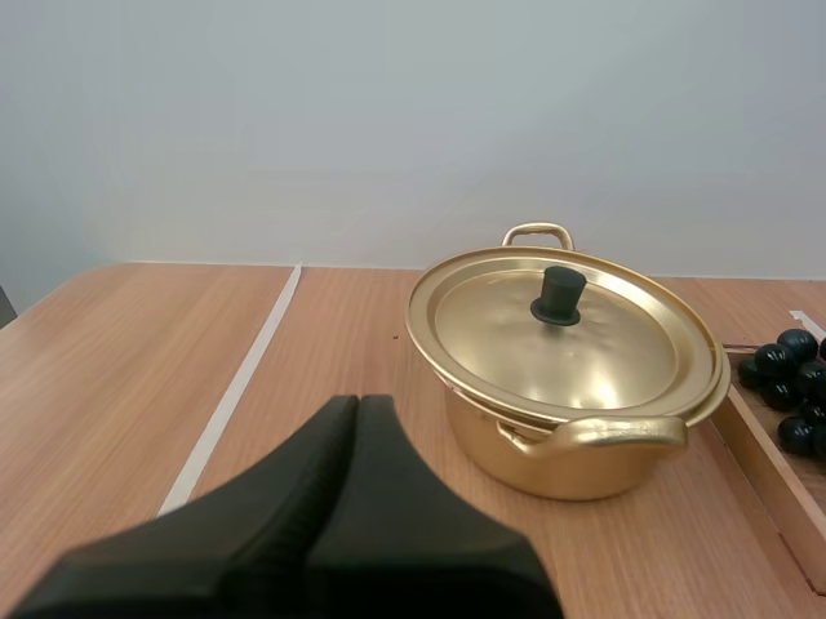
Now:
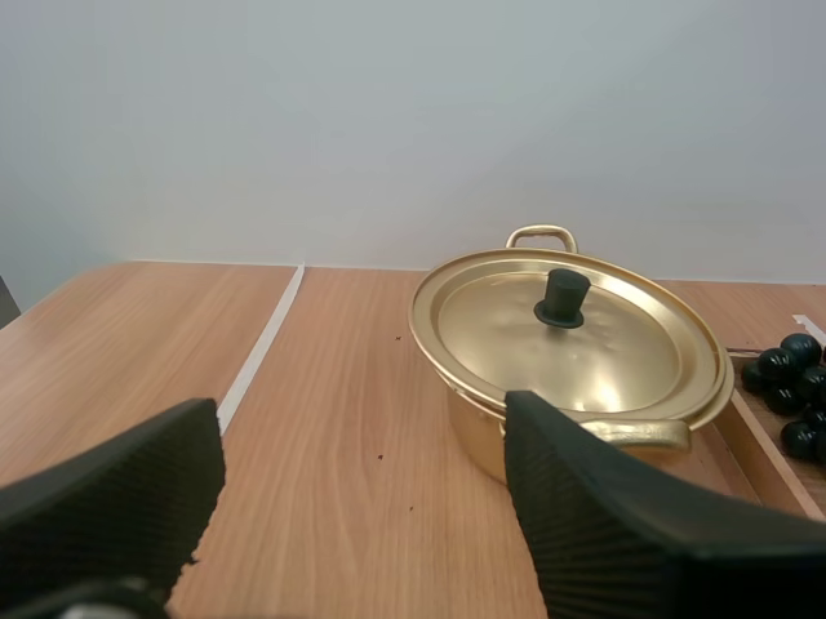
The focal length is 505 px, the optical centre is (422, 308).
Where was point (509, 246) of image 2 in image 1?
[505, 245]
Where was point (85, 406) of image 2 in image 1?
[83, 408]
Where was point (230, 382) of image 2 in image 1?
[228, 381]
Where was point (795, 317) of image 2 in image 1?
[792, 313]
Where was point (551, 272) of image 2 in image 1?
[547, 270]
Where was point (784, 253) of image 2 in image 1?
[780, 249]
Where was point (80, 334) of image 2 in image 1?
[77, 336]
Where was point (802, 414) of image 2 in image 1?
[799, 409]
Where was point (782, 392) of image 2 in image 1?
[779, 388]
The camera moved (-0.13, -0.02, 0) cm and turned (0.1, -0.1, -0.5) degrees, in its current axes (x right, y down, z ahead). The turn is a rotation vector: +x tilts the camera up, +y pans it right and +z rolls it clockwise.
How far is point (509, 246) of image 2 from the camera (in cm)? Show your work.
Same point in image 1: (505, 245)
Lens distortion: small
Corrected for the turn = (505, 245) rotated by (-0.1, 0.1, 0.5) degrees = (506, 247)
Parallax in x = 506 - 509 = -3 px, too small to triangulate
Depth ≈ 36.4 cm
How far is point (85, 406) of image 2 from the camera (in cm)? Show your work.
Same point in image 1: (83, 408)
Lens distortion: small
Corrected for the turn = (83, 408) rotated by (-0.1, 0.1, 0.5) degrees = (83, 406)
Parallax in x = 83 - 85 = -2 px, too small to triangulate
Depth ≈ 32.7 cm
